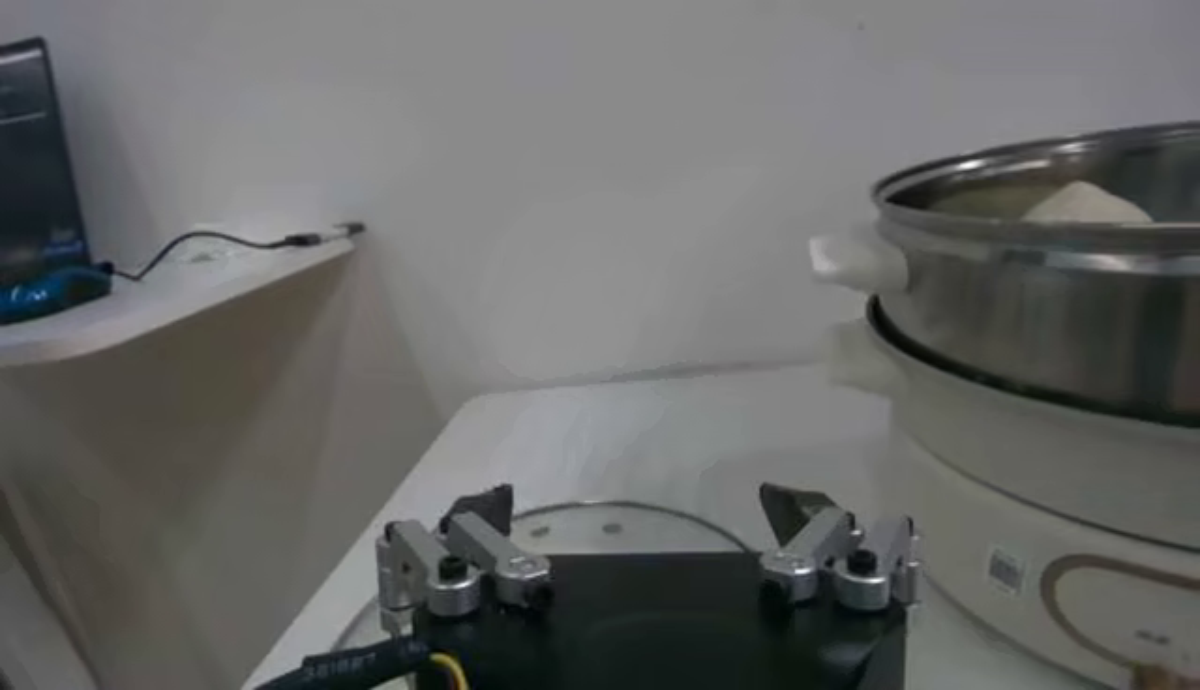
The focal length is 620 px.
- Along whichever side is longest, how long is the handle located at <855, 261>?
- 5.0 centimetres
